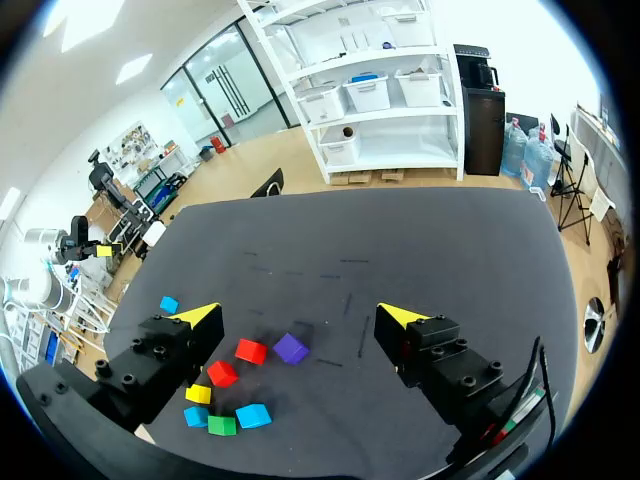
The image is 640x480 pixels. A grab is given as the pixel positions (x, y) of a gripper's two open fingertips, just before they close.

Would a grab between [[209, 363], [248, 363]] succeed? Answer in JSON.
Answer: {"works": false, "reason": "slips"}

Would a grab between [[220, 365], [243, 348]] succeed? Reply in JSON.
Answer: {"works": false, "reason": "finger_hits_object"}

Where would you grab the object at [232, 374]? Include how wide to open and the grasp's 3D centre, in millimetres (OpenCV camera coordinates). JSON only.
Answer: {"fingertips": [[215, 391], [241, 361]], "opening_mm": 74, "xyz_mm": [-120, 221, 252]}

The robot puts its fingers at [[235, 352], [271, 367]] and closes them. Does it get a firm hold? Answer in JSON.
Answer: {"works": true}

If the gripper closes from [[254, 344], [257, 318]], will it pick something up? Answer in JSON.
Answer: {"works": false, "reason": "finger_hits_object"}

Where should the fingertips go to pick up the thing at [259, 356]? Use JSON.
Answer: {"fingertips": [[249, 367], [257, 338]]}

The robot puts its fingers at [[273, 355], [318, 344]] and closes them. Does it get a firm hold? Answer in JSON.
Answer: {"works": true}

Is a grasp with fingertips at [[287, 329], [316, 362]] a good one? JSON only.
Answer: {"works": true}

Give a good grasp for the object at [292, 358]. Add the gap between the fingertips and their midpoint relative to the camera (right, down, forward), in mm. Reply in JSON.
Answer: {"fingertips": [[281, 363], [308, 336]], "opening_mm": 53, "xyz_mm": [-16, 159, 254]}

